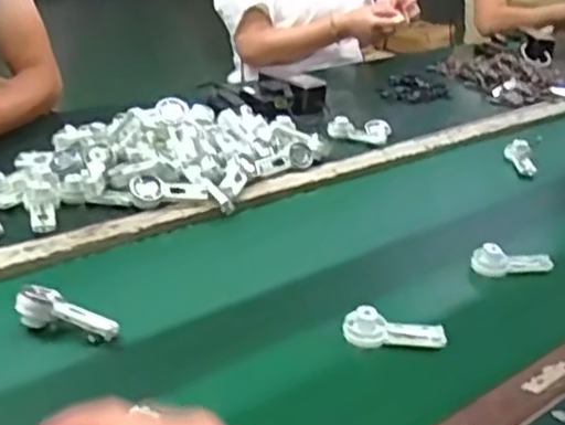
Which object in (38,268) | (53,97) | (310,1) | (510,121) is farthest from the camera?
(310,1)

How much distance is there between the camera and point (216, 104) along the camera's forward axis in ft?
4.047

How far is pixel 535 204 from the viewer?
3.646 ft

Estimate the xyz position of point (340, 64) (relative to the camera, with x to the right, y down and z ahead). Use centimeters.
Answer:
(12.9, -33.0, 163.9)

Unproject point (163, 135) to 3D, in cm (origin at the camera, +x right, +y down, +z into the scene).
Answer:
(-15.5, -10.1, 95.7)

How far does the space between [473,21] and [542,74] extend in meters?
0.605

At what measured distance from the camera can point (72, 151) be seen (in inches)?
37.33

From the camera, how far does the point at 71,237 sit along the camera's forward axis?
79.9 cm

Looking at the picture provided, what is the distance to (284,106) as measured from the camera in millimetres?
1212

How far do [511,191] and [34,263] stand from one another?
0.690 meters

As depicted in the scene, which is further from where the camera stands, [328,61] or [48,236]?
[328,61]

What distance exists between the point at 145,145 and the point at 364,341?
403 millimetres

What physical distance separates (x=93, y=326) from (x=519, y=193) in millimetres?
696

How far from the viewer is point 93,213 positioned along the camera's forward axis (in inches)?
34.90

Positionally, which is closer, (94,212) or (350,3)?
(94,212)

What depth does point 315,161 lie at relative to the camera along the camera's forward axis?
1048mm

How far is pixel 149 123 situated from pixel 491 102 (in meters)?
0.739

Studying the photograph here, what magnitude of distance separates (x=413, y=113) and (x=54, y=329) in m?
0.859

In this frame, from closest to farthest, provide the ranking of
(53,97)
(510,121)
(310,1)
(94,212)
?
(94,212)
(53,97)
(510,121)
(310,1)

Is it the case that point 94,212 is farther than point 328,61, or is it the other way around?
point 328,61

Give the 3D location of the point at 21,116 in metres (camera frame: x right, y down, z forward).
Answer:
(-0.377, -0.139, 1.062)

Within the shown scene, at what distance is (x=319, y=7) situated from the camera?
5.305ft

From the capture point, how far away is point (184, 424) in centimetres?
36.5
